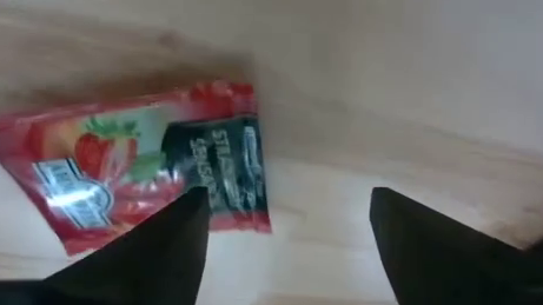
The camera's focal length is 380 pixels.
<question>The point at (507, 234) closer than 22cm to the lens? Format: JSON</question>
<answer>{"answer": true}</answer>
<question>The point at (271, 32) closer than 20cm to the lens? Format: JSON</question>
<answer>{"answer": true}</answer>
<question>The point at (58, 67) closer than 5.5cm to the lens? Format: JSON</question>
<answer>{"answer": false}</answer>
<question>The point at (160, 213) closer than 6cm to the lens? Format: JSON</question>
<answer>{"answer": false}</answer>
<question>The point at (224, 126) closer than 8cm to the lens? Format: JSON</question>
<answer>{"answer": false}</answer>
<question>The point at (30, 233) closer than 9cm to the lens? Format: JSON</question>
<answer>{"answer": false}</answer>
